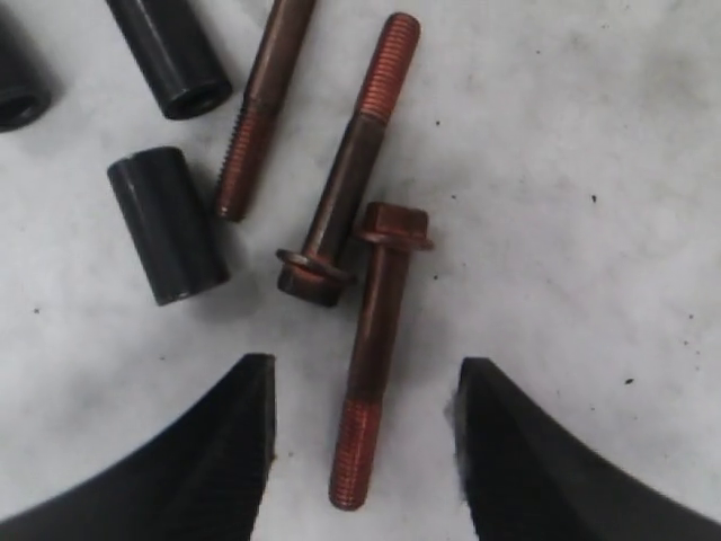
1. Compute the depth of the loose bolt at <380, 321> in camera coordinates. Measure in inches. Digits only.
5
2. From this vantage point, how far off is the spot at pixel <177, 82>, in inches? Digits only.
5
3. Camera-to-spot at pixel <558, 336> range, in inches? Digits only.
6
